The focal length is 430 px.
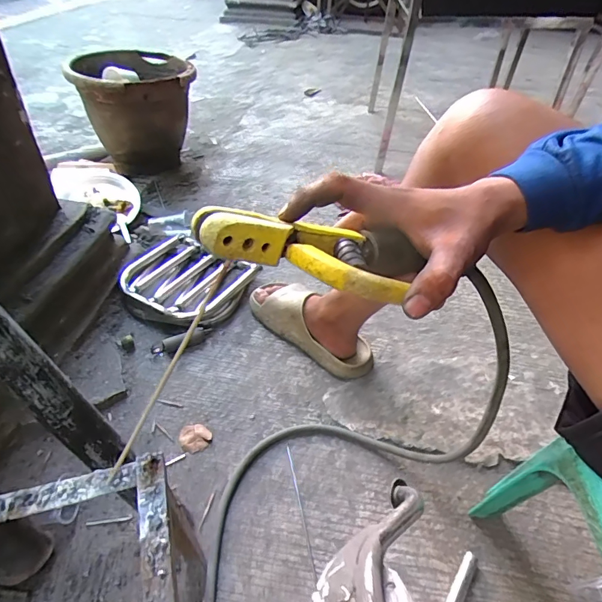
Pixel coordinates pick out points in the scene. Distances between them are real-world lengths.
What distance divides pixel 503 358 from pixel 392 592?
0.26 meters

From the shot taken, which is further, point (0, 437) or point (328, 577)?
point (0, 437)

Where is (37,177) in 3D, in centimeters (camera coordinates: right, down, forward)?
(-48.0, -22.5, 77.9)

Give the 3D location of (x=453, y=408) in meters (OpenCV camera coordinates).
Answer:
(0.278, 0.195, 0.778)

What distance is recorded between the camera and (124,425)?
0.72 meters

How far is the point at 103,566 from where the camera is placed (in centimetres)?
57.0

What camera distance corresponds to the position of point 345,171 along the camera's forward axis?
1.47 m

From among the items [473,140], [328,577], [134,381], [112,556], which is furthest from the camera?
[134,381]

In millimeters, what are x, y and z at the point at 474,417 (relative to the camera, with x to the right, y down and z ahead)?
(311, 209, 764)

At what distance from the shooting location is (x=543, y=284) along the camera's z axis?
1.349ft

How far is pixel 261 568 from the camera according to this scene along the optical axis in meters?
0.58

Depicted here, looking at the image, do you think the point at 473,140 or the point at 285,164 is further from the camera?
the point at 285,164

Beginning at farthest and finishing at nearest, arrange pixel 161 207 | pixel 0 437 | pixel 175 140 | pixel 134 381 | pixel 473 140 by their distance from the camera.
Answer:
pixel 175 140 > pixel 161 207 > pixel 134 381 > pixel 0 437 > pixel 473 140

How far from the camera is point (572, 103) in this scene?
128.7cm

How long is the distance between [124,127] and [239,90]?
3.085 feet

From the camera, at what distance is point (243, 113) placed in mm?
1799

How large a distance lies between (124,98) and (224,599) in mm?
1147

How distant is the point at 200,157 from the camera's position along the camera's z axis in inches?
58.45

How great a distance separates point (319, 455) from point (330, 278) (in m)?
0.51

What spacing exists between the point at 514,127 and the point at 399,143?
141.0cm

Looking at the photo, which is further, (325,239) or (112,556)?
(112,556)

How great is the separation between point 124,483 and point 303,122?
1.62m

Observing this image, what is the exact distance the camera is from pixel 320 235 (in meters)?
0.31
